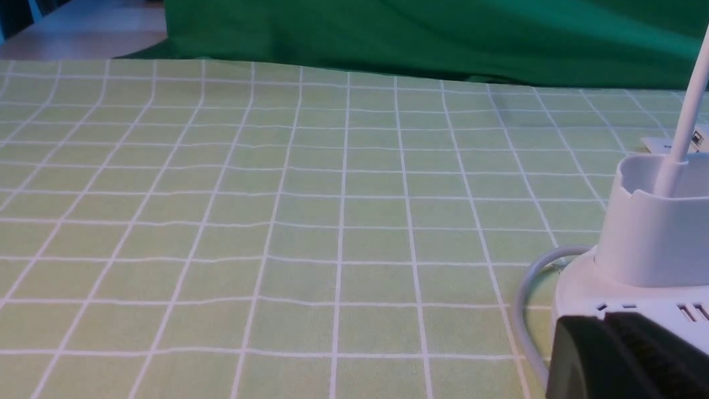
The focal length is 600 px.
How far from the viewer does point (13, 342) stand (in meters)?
0.325

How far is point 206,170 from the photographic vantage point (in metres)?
0.480

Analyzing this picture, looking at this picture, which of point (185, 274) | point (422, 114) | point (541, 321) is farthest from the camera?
point (422, 114)

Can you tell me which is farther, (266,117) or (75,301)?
(266,117)

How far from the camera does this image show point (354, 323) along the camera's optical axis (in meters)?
0.335

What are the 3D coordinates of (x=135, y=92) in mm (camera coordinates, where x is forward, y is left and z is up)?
(609, 217, 106)

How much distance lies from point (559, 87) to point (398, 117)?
188mm

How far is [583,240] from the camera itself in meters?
0.403

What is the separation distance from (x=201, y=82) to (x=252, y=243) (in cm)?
28.6

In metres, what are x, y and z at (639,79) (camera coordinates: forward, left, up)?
(0.622, -0.296, 0.124)

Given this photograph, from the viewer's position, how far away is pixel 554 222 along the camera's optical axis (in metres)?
0.420

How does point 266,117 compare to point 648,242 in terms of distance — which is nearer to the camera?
point 648,242

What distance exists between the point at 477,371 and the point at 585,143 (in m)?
0.294

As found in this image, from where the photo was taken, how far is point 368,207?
0.436 metres

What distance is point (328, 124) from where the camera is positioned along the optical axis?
55.5cm

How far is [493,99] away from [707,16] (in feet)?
0.746

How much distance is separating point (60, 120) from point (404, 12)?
0.344 meters

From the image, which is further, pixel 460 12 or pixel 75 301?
pixel 460 12

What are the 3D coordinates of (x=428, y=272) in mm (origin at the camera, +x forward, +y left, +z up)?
(373, -46, -45)

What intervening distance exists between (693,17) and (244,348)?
549 millimetres

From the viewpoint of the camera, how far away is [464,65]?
63.8 centimetres

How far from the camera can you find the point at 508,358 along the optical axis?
312 mm

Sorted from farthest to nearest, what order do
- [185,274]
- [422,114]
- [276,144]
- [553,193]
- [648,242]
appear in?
[422,114], [276,144], [553,193], [185,274], [648,242]
